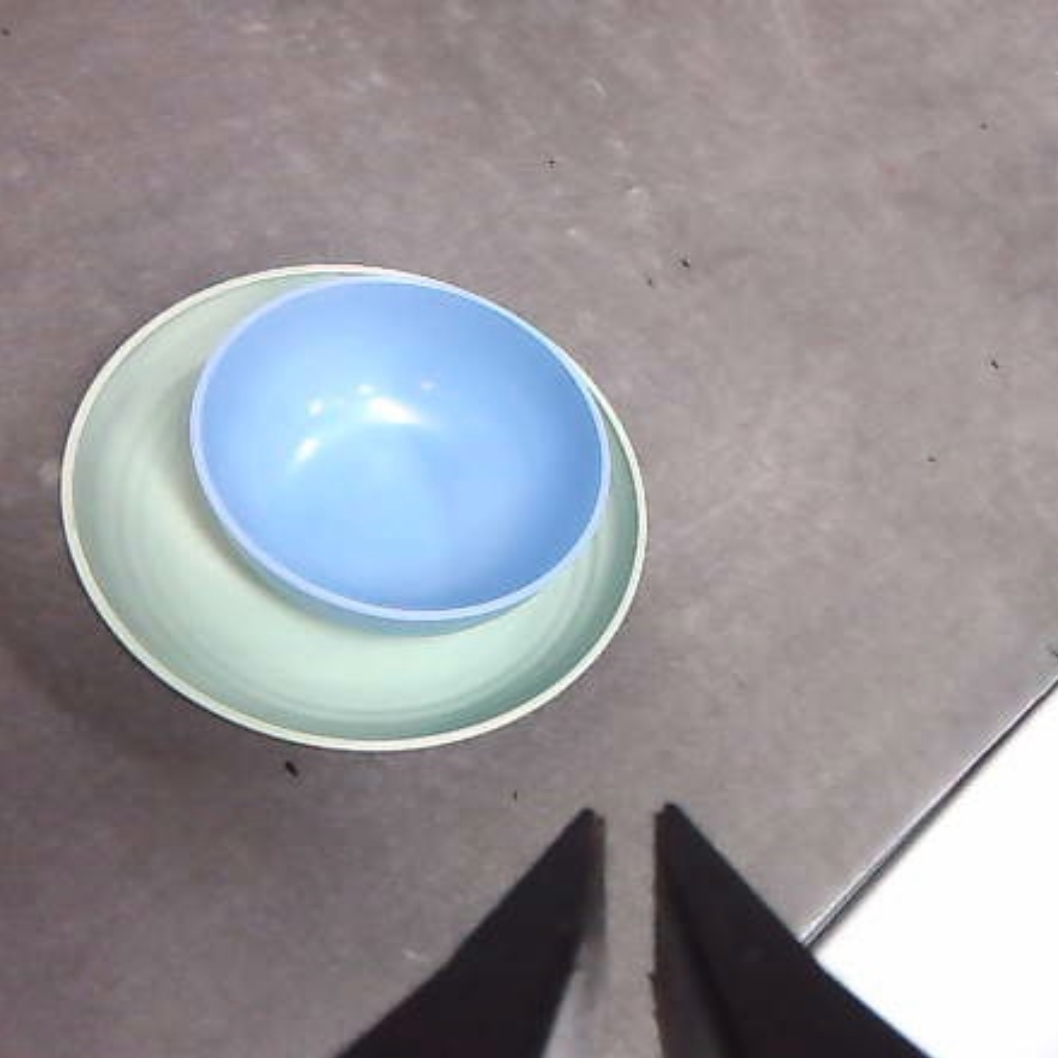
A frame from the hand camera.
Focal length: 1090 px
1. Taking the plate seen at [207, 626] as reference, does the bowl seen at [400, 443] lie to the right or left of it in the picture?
right
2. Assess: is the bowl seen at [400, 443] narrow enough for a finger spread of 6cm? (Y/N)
N
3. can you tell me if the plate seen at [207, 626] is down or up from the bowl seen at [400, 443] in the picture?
down
